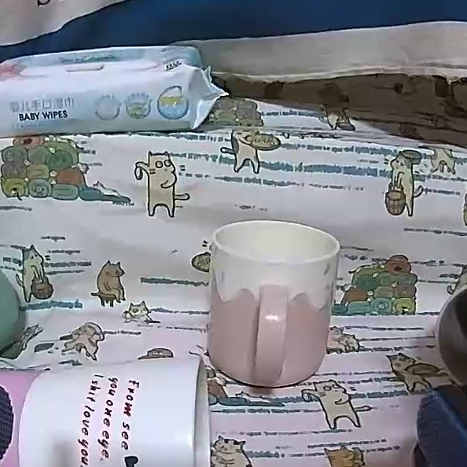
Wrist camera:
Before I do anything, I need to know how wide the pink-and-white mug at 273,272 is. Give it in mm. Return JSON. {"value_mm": 76}
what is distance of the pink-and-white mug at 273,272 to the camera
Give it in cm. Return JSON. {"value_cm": 27.4}
